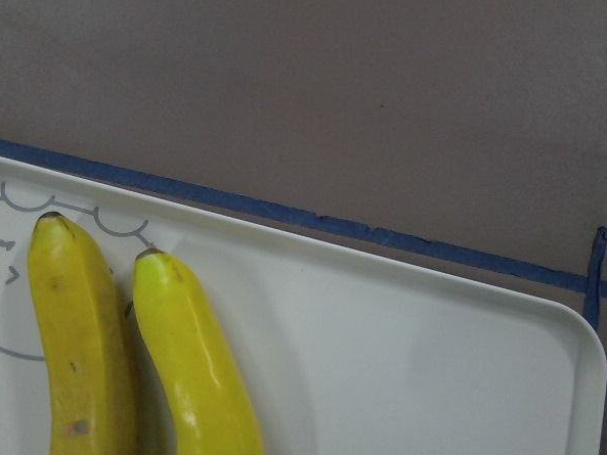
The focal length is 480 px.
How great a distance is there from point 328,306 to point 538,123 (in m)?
0.17

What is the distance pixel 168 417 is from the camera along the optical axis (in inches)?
9.73

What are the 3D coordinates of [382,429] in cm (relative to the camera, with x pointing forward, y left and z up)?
(24.9, -4.2, -10.7)

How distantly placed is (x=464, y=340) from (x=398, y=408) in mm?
52

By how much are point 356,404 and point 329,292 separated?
0.199 feet

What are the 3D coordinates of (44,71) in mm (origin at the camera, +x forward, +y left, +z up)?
(290, 157, 95)

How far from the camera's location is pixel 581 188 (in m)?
0.29

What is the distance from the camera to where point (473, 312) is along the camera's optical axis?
26.5 cm

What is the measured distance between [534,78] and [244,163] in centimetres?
19.2

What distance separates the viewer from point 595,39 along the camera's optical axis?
12.23 inches

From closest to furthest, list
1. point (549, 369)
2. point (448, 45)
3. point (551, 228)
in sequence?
point (549, 369) → point (551, 228) → point (448, 45)

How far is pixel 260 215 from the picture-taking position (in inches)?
10.85

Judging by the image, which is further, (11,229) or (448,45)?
(448,45)

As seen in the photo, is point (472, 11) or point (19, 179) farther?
point (472, 11)

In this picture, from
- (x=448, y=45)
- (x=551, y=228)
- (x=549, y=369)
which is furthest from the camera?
(x=448, y=45)

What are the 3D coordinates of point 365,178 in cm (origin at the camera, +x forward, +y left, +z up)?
(28.3, -3.7, 2.9)

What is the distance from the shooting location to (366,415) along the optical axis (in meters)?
0.25

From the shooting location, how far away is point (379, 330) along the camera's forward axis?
261 millimetres

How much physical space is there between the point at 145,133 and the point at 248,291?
0.370 feet

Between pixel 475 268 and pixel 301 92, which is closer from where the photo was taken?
pixel 475 268

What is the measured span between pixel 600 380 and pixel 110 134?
1.009 ft

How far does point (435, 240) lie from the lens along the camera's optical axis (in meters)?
0.28

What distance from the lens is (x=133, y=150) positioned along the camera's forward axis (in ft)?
0.92
